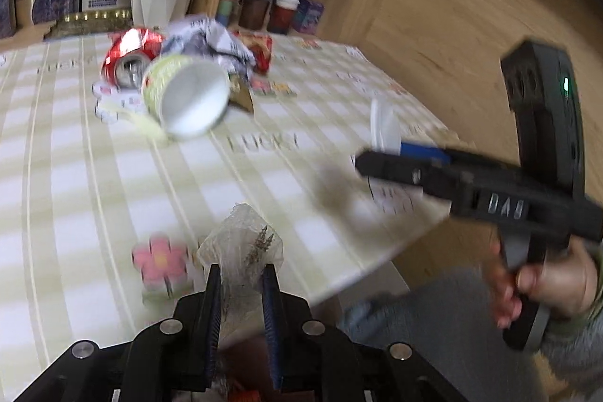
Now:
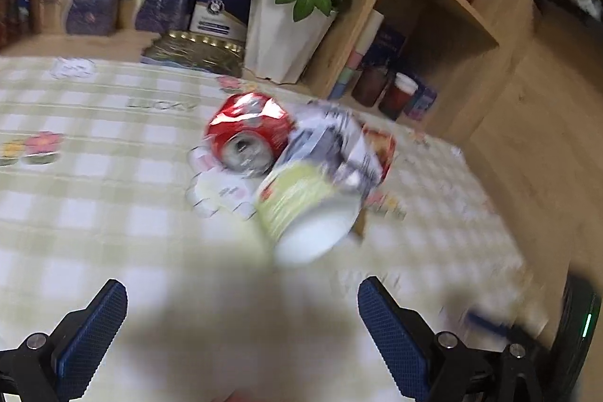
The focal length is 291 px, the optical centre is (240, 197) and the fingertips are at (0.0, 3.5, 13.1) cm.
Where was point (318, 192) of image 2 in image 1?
[182, 65]
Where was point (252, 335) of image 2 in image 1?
[163, 189]
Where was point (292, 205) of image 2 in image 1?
[163, 82]
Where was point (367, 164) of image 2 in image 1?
[236, 50]
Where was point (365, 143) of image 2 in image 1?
[230, 35]
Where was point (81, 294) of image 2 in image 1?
[21, 199]
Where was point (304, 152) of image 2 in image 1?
[175, 51]
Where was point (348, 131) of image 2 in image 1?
[210, 28]
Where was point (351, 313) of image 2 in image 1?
[253, 162]
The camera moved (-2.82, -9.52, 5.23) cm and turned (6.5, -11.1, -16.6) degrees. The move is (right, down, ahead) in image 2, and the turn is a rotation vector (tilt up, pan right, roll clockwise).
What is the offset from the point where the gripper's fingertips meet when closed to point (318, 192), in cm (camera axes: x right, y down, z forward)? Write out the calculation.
Match in image 1: (182, 65)
Lens distortion: too large to triangulate
Depth ≈ 21.5 cm
Right of the camera ≈ 6.0 cm
Down from the camera ≈ -0.4 cm
From the fingertips = (right, down, depth) - fingertips = (6.0, -0.4, 21.5) - (0.0, 3.5, 13.1) = (6.0, -3.9, 8.4) cm
Between the fingers? no
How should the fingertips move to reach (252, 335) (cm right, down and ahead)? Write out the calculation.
Match in image 1: (163, 189)
Lens distortion: too large to triangulate
Depth ≈ 20.4 cm
Right of the camera ≈ 1.0 cm
Down from the camera ≈ 10.5 cm
From the fingertips = (right, down, depth) - fingertips = (1.0, 10.5, 20.4) - (0.0, 3.5, 13.1) = (1.0, 7.0, 7.3) cm
Between the fingers? no
